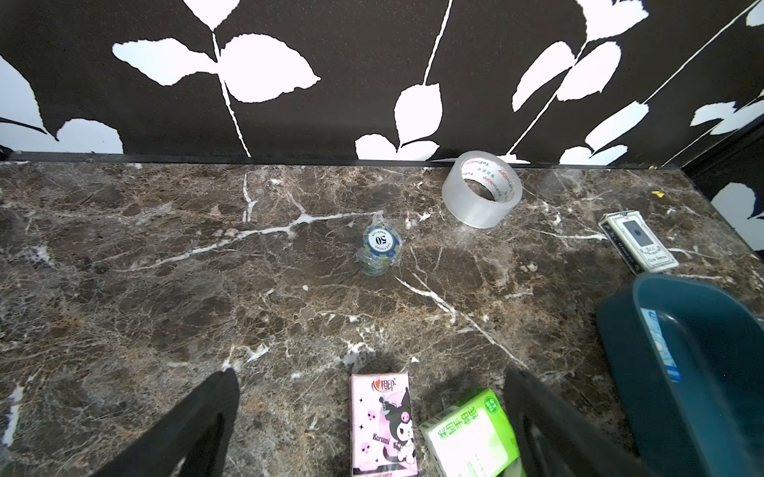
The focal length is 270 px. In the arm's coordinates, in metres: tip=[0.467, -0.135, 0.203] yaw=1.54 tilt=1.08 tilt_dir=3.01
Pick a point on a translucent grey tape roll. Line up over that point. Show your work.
Translucent grey tape roll: at (478, 166)
Spot straight below the gripper: (338, 409)
Gap right in the picture ≈ 0.185 m
Gap up in the picture ≈ 0.290 m
Picture right, in the arm's axes = (cos(yaw), sin(yaw)) = (cos(1.54), sin(1.54)) = (0.031, 1.000)
Picture up, in the arm's axes = (-sin(yaw), cos(yaw)) = (-1.000, 0.031)
Move = gap right × picture right + gap up × picture up = 0.185 × (0.031, 1.000) + 0.290 × (-1.000, 0.031) = (-0.284, 0.194) m
Target = tip + move = (0.467, -0.135) + (-0.284, 0.194) = (0.183, 0.059) m
Distance to move = √((-0.284)² + 0.194²) = 0.344 m
Lined up already (within 0.02 m)? 0.344 ≥ 0.02, so no
